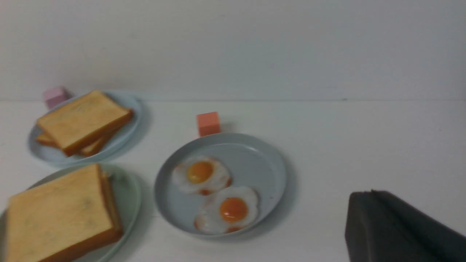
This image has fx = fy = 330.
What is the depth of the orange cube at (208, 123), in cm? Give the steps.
Physical size ≈ 3.6 cm
Edge pixels: (197, 126), (219, 122)
Apparent size = √((219 − 197)² + (126 − 122)²) = 22 px
Distance = focal length × physical size ÷ apparent size = 330 × 3.6 ÷ 22 = 54.0 cm
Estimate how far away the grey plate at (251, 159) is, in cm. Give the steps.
Physical size ≈ 18.5 cm
Edge pixels: (154, 185), (285, 185)
Apparent size = 285 − 154 = 131 px
Distance = focal length × physical size ÷ apparent size = 330 × 18.5 ÷ 131 = 46.6 cm
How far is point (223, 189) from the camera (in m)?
0.468
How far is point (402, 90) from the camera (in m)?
0.590
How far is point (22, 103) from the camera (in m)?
0.686
